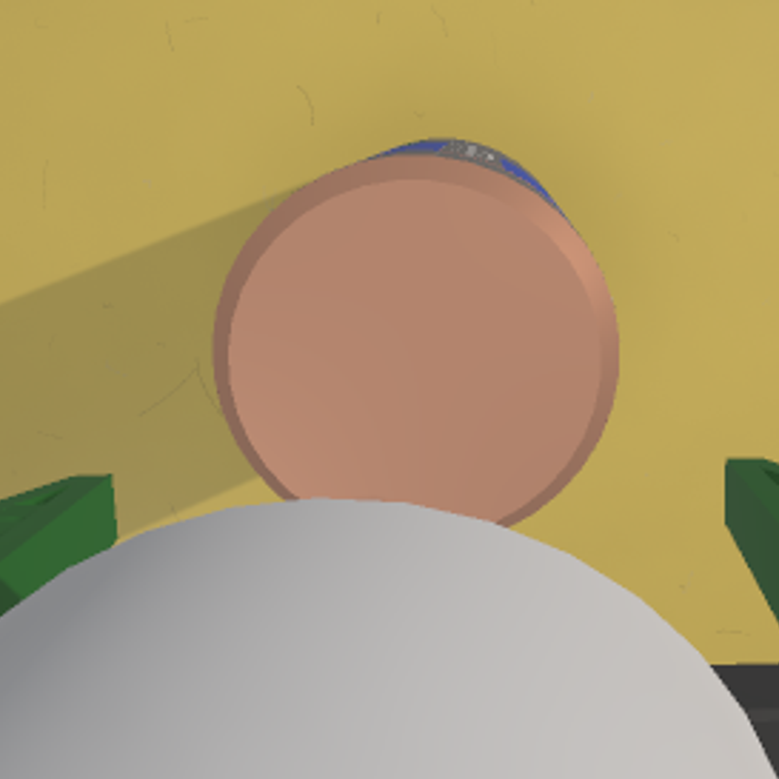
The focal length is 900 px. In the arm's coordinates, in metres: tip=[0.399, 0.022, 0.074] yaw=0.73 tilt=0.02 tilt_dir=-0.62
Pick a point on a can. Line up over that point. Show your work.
Can: pixel (418, 338)
Where the gripper would land: (440, 396)
Error right in the picture ≈ -0.003 m
Error up in the picture ≈ 0.011 m
Picture right, in the arm's axes = (cos(yaw), sin(yaw)) = (cos(0.73), sin(0.73)) = (0.745, 0.667)
Picture up, in the arm's axes = (-sin(yaw), cos(yaw)) = (-0.667, 0.745)
Move = error right · picture right + error up · picture up = -0.003 · (0.745, 0.667) + 0.011 · (-0.667, 0.745) = (-0.010, 0.006) m
Target = tip + move = (0.399, 0.022) + (-0.010, 0.006) = (0.389, 0.028) m
Distance to move = √((-0.010)² + 0.006²) = 0.012 m
Already lined up (within 0.02 m)? 0.012 < 0.02, so yes
